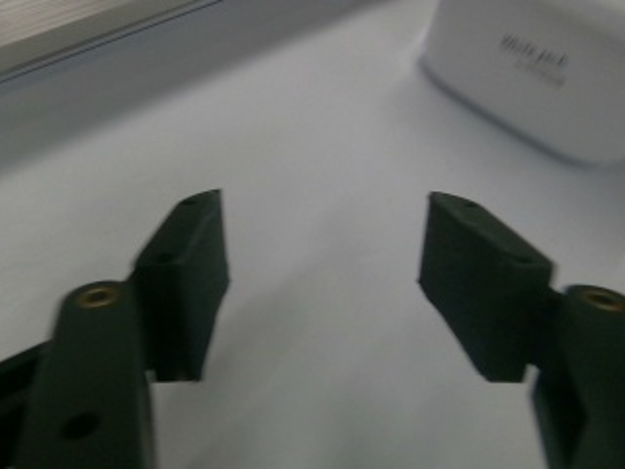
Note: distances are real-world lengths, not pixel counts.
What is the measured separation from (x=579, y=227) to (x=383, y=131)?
0.088 meters

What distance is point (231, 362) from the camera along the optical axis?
0.412ft

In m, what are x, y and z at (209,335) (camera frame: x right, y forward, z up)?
(-0.022, 0.088, -0.021)

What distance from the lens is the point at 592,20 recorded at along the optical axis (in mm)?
153

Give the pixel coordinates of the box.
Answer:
[569,81]

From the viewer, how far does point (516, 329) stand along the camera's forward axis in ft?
0.263

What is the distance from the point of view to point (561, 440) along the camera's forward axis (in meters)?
0.063

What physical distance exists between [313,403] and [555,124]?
15.5cm

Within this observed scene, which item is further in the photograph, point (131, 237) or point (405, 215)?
point (405, 215)

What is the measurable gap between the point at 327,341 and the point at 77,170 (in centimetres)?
10.9

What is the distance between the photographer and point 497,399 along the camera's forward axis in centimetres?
13.2

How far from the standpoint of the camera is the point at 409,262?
153 millimetres

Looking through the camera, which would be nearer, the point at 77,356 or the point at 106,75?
the point at 77,356

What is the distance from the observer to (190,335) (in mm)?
77

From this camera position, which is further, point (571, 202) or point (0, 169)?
point (571, 202)

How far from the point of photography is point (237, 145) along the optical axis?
0.170 m

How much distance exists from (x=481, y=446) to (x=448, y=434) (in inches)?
0.40

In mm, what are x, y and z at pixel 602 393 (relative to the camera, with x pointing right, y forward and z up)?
(38, 56, -21)
